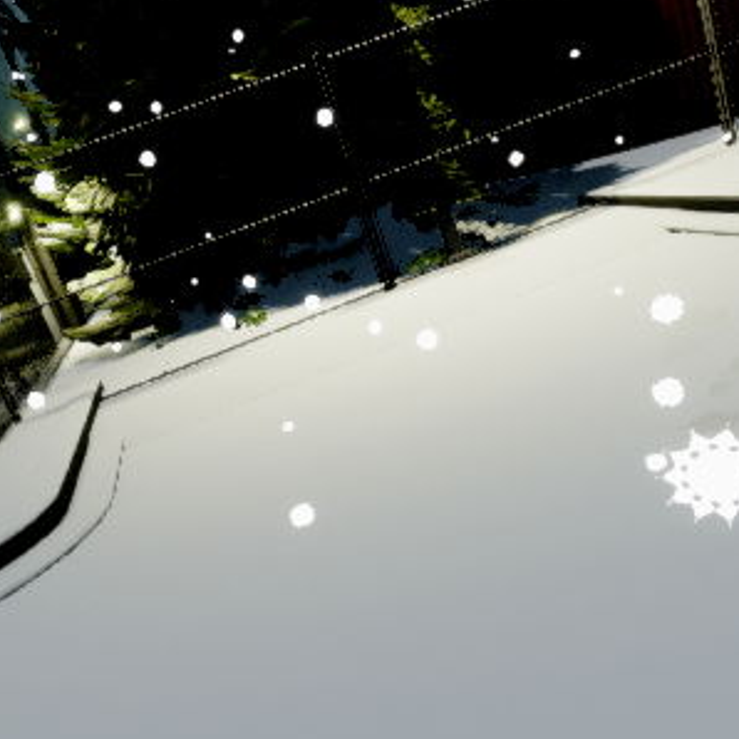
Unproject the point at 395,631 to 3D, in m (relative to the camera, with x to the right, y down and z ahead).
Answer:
(0.11, 1.27, 3.86)

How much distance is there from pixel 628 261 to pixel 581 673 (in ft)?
20.4

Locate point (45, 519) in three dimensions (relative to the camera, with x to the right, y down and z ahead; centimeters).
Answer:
(-270, 125, 634)

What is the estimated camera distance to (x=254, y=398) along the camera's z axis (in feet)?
27.8

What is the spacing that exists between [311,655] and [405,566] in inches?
30.7

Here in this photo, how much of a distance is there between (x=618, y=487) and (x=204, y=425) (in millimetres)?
4688

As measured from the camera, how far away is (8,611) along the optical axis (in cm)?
535

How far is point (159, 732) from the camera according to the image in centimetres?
363

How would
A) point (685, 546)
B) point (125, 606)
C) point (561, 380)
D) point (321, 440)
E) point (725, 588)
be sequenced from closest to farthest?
point (725, 588), point (685, 546), point (125, 606), point (561, 380), point (321, 440)

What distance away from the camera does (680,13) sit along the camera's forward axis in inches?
560

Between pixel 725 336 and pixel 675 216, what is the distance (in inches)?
155

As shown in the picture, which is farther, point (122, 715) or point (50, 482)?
point (50, 482)

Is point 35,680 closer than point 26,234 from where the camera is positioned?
Yes

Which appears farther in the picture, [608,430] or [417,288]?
[417,288]

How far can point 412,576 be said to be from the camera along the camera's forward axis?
4.27 metres

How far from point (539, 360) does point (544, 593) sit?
3.17 meters

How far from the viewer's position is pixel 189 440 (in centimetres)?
771

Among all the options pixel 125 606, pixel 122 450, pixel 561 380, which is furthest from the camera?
pixel 122 450

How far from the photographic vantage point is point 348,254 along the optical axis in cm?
1465

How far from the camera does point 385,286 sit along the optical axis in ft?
35.0

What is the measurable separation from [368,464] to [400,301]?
4.40 meters

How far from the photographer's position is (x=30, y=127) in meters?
23.5

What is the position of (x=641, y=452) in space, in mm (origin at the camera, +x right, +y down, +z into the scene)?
(1553, 485, 4772)
